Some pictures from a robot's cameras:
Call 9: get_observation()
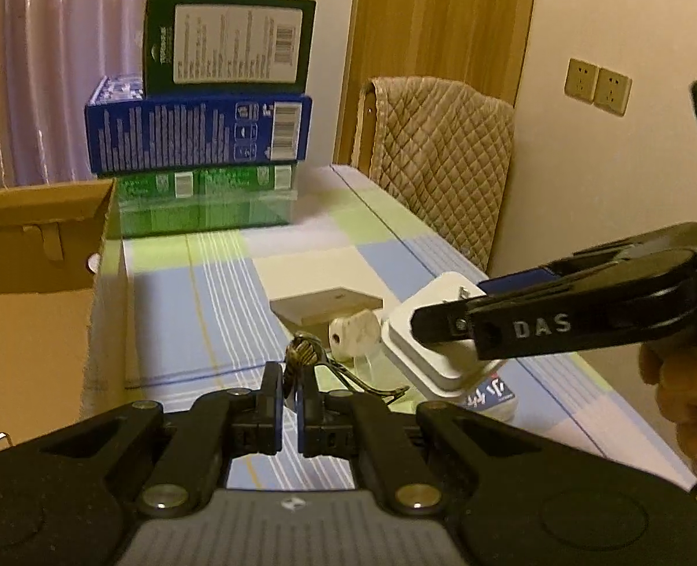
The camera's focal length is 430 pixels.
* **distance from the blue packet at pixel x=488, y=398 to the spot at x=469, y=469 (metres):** 0.305
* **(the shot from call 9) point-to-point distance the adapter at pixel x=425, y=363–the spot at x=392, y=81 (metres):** 0.666
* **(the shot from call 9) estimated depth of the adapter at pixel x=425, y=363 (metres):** 0.218
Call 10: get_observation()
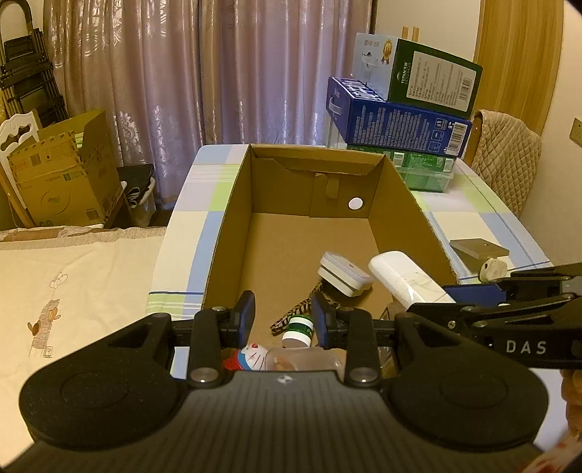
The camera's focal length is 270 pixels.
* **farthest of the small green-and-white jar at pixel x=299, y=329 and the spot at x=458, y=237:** spot at x=458, y=237
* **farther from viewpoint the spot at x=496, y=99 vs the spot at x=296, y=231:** spot at x=496, y=99
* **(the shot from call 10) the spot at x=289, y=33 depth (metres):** 1.095
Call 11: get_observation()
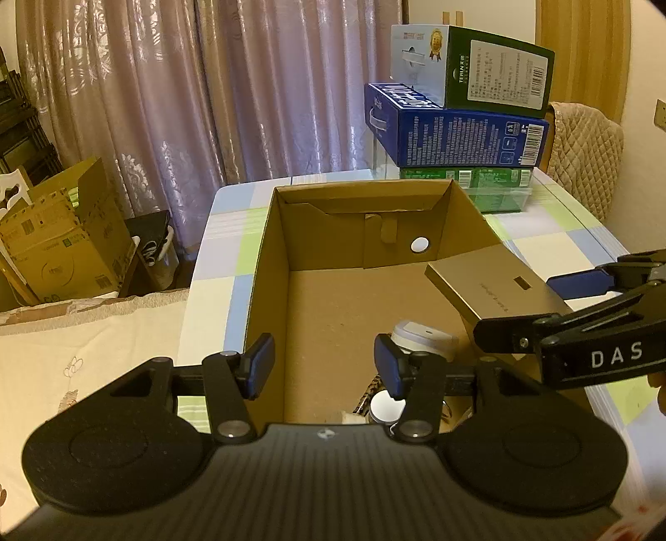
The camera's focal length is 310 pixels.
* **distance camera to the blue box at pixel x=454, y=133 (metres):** 0.395
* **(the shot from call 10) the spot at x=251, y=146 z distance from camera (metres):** 0.382
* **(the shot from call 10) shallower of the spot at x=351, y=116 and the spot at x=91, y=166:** spot at x=351, y=116
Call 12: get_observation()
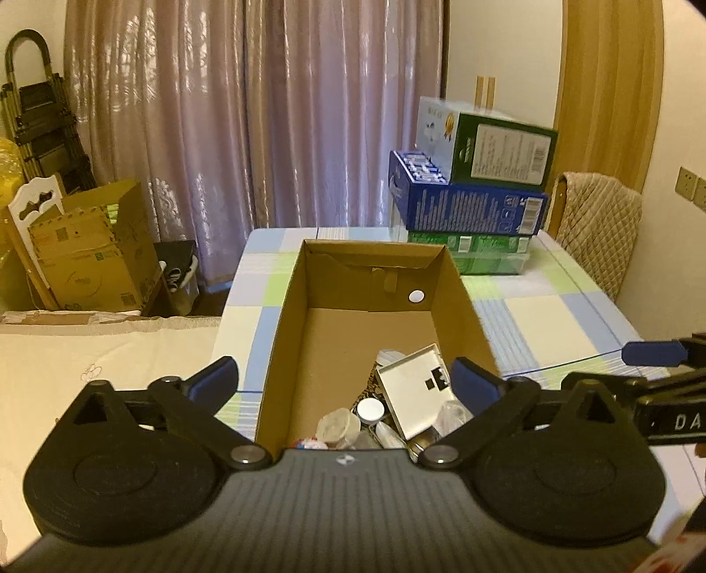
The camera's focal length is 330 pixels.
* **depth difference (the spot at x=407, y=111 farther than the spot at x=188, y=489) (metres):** 1.342
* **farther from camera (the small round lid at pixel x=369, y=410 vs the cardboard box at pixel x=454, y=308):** cardboard box
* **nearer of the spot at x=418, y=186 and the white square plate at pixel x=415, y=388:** white square plate at pixel x=415, y=388
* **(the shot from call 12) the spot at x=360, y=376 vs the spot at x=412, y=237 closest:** spot at x=360, y=376
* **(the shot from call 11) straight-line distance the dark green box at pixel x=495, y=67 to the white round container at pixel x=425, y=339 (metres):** 0.383
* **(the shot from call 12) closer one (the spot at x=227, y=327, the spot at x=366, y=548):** spot at x=366, y=548
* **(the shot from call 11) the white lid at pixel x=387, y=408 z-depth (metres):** 0.238
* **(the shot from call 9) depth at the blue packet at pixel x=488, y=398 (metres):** 0.349
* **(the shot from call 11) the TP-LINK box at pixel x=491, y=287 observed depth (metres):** 0.179
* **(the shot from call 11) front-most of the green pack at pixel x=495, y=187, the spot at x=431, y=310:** spot at x=431, y=310
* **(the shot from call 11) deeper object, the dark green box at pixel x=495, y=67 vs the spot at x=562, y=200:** spot at x=562, y=200
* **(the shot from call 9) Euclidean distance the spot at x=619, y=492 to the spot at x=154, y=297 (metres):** 0.453
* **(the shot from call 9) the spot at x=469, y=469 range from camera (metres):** 0.069
